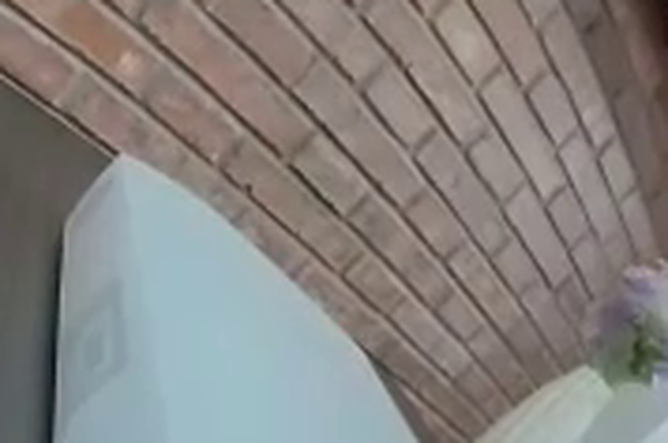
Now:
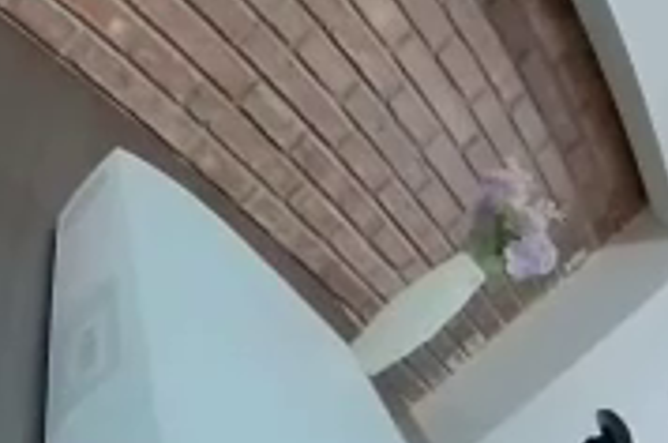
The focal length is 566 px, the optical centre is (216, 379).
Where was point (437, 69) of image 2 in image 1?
[525, 110]
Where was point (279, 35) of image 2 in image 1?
[343, 72]
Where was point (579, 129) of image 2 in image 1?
[667, 172]
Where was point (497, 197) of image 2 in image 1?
[637, 304]
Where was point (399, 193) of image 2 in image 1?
[472, 257]
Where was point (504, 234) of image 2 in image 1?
[645, 350]
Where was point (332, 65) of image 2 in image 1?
[405, 109]
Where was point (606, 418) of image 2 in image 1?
out of view
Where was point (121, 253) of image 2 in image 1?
moved
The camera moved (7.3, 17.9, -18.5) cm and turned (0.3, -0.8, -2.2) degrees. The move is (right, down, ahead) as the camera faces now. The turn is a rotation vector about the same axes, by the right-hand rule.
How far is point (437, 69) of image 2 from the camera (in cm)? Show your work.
Match in image 1: (525, 110)
Lens distortion: too large to triangulate
Estimated depth ≈ 87.1 cm
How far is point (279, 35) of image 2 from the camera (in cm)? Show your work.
Match in image 1: (343, 72)
Lens distortion: too large to triangulate
Estimated depth ≈ 79.6 cm
